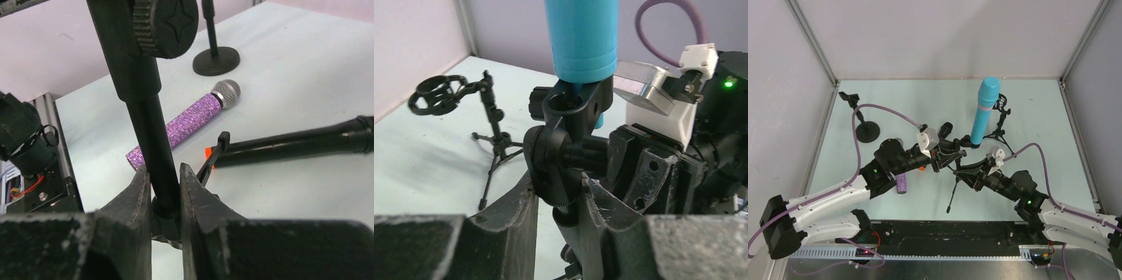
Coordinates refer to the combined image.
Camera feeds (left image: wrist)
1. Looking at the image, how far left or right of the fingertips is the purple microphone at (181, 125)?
Right 0.9 inches
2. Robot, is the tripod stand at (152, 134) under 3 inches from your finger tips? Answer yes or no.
Yes
